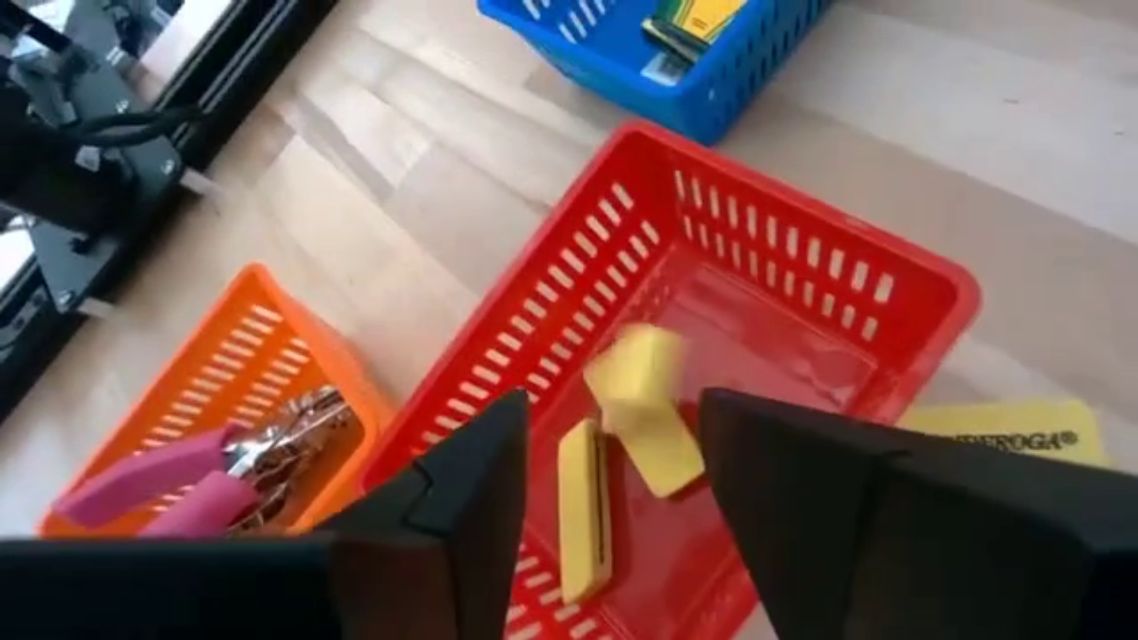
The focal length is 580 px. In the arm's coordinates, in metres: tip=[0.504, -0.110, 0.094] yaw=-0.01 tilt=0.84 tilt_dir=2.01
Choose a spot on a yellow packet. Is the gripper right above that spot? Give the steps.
Yellow packet: at (1005, 432)
Spot straight below the gripper: (728, 470)
Offset right in the picture: about 0.077 m
Offset up in the picture: about 0.006 m
Picture right, in the arm's axes = (cos(yaw), sin(yaw)) = (cos(-0.01), sin(-0.01)) = (1.000, -0.010)
Picture up, in the arm's axes = (-sin(yaw), cos(yaw)) = (0.010, 1.000)
Move = offset right * picture right + offset up * picture up = 0.077 * (1.000, -0.010) + 0.006 * (0.010, 1.000) = (0.077, 0.005) m
Target = tip + move = (0.504, -0.110) + (0.077, 0.005) = (0.581, -0.105) m
Distance to move = sqrt(0.077^2 + 0.005^2) = 0.077 m
Lined up (within 0.02 m)? 0.077 >= 0.02, so no
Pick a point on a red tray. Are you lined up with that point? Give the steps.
Red tray: at (809, 267)
Spot straight below the gripper: (728, 470)
Offset right in the picture: about 0.035 m
Offset up in the picture: about 0.055 m
Picture right, in the arm's axes = (cos(yaw), sin(yaw)) = (cos(-0.01), sin(-0.01)) = (1.000, -0.010)
Picture up, in the arm's axes = (-sin(yaw), cos(yaw)) = (0.010, 1.000)
Move = offset right * picture right + offset up * picture up = 0.035 * (1.000, -0.010) + 0.055 * (0.010, 1.000) = (0.036, 0.055) m
Target = tip + move = (0.504, -0.110) + (0.036, 0.055) = (0.540, -0.055) m
Distance to move = sqrt(0.036^2 + 0.055^2) = 0.066 m
Lined up (within 0.02 m)? 0.066 >= 0.02, so no
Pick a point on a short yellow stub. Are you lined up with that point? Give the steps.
Short yellow stub: at (641, 395)
Spot straight below the gripper: (728, 470)
Offset right in the picture: about -0.023 m
Offset up in the picture: about 0.024 m
Picture right, in the arm's axes = (cos(yaw), sin(yaw)) = (cos(-0.01), sin(-0.01)) = (1.000, -0.010)
Picture up, in the arm's axes = (-sin(yaw), cos(yaw)) = (0.010, 1.000)
Move = offset right * picture right + offset up * picture up = -0.023 * (1.000, -0.010) + 0.024 * (0.010, 1.000) = (-0.023, 0.024) m
Target = tip + move = (0.504, -0.110) + (-0.023, 0.024) = (0.481, -0.086) m
Distance to move = sqrt((-0.023)^2 + 0.024^2) = 0.033 m
Lined up (within 0.02 m)? 0.033 >= 0.02, so no
